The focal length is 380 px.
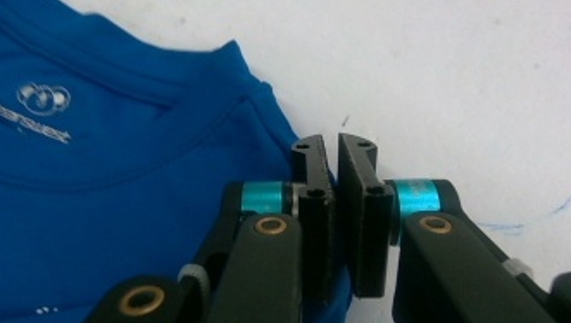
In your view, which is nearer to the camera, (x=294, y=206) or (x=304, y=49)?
(x=294, y=206)

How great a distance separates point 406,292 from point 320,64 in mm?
90

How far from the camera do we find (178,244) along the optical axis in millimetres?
99

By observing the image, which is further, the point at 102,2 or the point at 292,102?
the point at 102,2

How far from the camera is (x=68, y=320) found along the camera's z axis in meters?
0.099

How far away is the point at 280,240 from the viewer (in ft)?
0.218

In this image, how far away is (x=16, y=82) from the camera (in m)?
0.130

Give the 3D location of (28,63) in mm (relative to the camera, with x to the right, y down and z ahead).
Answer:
(-91, -35, 134)

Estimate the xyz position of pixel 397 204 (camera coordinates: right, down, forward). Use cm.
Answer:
(2.5, 1.0, 8.3)

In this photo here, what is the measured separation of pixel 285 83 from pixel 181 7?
55 millimetres

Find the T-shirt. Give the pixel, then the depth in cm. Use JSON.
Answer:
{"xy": [57, 223], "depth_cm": 11.0}

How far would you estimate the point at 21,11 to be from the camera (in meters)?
0.143

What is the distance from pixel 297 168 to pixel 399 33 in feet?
0.259

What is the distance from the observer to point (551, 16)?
0.474 ft

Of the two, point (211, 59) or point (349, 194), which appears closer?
point (349, 194)

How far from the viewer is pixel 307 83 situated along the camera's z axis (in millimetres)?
133

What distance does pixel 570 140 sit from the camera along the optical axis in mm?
122
